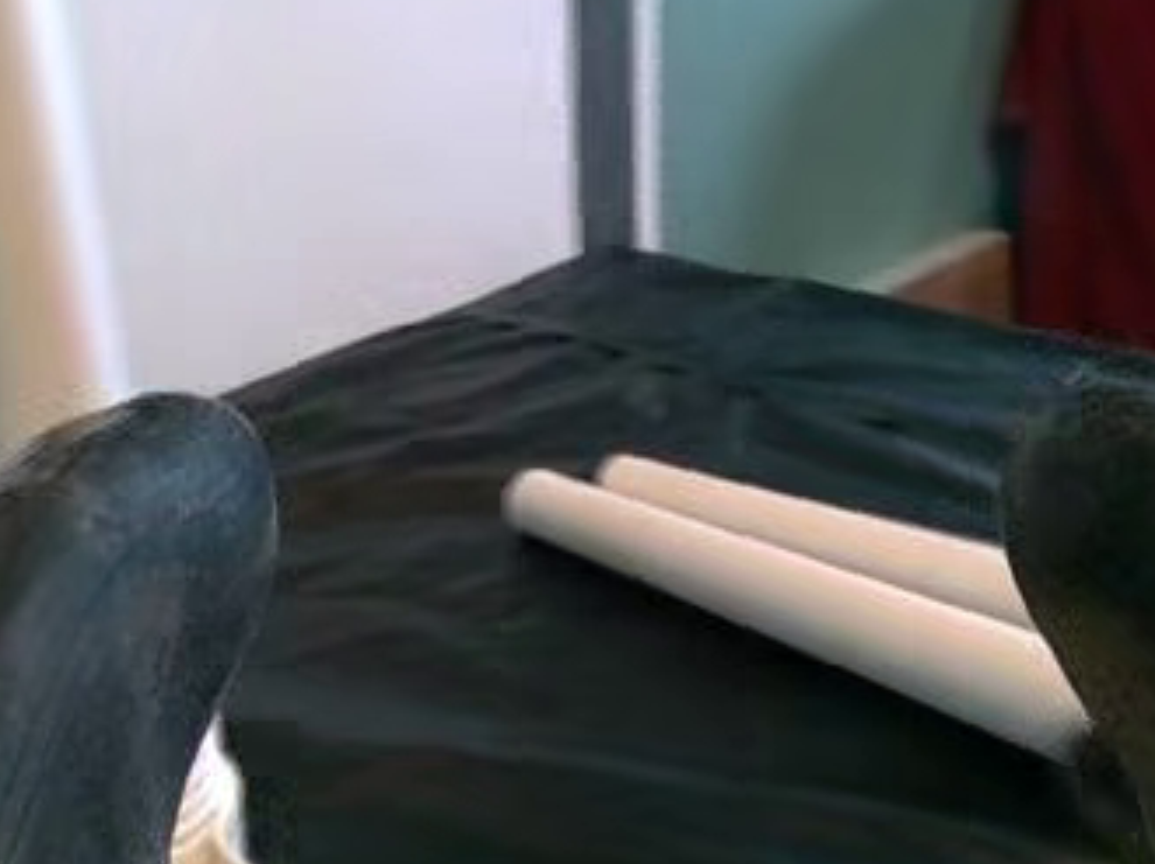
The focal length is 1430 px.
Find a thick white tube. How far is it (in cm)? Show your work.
Location: (960, 662)
Endpoints: (782, 643), (817, 559)
Size in the image = √((817 - 782)² + (643 - 559)²) = 91 px
Physical size ≈ 3.0 cm
Distance from the camera = focal length · physical size / size in the image = 1430 · 3.0 / 91 = 47.1 cm
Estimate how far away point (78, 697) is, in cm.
6.7
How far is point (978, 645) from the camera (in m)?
0.43
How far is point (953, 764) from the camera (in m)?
0.41
